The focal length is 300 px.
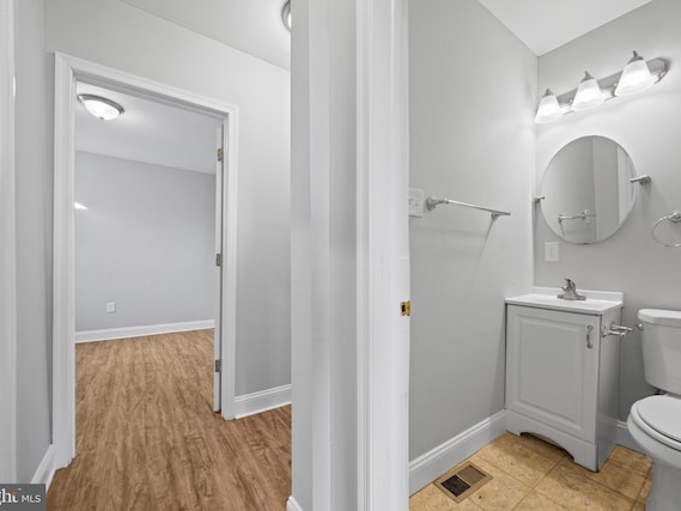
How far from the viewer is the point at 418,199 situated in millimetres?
1289

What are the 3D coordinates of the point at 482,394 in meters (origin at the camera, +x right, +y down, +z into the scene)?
(0.78, 0.75, 1.59)

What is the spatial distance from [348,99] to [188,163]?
4174 mm

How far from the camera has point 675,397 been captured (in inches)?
51.9

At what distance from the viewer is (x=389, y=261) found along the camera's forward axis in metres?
0.82

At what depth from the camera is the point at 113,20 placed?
164cm

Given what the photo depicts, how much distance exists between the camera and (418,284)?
1314mm

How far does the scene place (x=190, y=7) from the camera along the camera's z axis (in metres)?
1.68

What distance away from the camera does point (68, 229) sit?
5.05 ft

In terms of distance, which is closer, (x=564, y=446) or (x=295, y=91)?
(x=295, y=91)

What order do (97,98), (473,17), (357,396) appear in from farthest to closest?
(97,98)
(473,17)
(357,396)

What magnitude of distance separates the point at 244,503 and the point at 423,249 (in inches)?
52.1

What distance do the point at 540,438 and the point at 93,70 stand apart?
10.2 ft

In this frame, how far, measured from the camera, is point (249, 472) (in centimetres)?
144

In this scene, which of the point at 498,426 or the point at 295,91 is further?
the point at 498,426

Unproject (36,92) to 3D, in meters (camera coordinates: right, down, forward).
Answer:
(-1.31, -0.70, 1.30)

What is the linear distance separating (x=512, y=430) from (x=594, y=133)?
6.05ft

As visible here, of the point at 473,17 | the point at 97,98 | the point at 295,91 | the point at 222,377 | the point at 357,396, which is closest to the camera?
the point at 357,396

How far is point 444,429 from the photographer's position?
140cm

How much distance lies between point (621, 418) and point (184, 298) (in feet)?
16.0

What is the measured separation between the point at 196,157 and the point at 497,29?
12.2 feet

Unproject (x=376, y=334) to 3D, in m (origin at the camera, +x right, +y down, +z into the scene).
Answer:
(0.10, 0.22, 0.81)

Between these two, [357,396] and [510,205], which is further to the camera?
[510,205]
